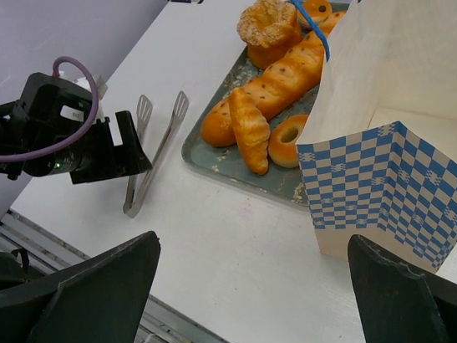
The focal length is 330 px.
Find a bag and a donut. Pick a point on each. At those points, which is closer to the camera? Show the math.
Bag: pixel (398, 140), depth ≈ 23.8 cm
Donut: pixel (281, 148), depth ≈ 52.9 cm
Comparison: 23.8 < 52.9
Closer: bag
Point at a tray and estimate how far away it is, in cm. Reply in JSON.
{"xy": [221, 163], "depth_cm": 59.7}
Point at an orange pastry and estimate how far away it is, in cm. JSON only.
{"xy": [268, 27], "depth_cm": 59.3}
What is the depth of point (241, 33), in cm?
61.9
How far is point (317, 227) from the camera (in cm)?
38.6
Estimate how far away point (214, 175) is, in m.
0.594
